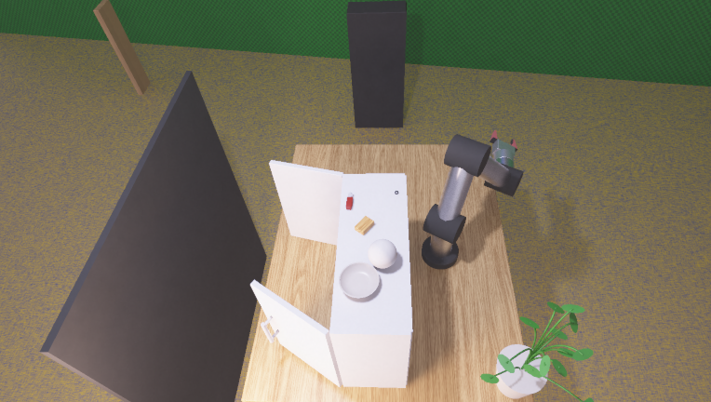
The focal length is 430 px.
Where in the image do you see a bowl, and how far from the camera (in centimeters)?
[358,279], 98.1 centimeters

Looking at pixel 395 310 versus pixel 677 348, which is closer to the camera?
pixel 395 310

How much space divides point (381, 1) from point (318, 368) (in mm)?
2207

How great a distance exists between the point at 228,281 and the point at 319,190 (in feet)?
3.005

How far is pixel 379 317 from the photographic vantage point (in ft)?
3.031

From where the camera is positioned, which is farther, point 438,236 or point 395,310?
point 438,236

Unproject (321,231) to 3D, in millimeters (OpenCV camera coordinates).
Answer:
(-112, 101, 1440)

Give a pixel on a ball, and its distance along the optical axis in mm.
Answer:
(382, 253), 953 mm

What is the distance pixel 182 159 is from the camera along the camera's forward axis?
1.522 m

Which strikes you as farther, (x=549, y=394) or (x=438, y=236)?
(x=549, y=394)

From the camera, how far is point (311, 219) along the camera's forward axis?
140.2 cm

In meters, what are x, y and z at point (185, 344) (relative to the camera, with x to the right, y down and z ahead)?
(-0.607, 0.515, 1.552)

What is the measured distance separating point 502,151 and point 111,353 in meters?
1.332

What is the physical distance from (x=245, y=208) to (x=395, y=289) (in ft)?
4.504

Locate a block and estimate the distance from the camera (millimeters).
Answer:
[364,225], 1060 millimeters

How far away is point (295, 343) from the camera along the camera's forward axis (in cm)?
114.3

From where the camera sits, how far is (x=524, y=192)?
2.743 metres

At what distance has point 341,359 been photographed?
102.5cm

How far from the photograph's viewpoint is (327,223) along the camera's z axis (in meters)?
1.396

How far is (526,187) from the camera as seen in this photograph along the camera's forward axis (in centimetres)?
276.6
